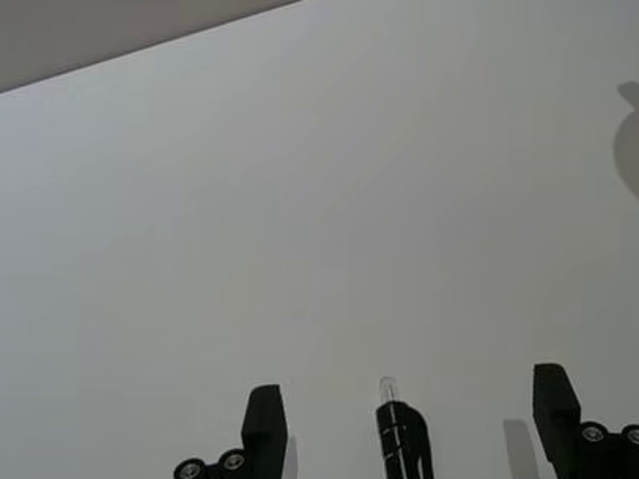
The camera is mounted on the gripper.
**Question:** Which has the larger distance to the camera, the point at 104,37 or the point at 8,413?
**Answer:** I think the point at 104,37.

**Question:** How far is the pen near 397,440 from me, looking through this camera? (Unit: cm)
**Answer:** It's 21 cm away.

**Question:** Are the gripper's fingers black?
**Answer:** Yes, they're black.

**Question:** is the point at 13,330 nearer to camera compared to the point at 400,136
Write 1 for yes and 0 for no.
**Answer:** 1

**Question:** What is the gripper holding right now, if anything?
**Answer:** Nothing; its fingers are open.

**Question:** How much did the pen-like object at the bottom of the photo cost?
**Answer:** I can't tell its price from the photo.

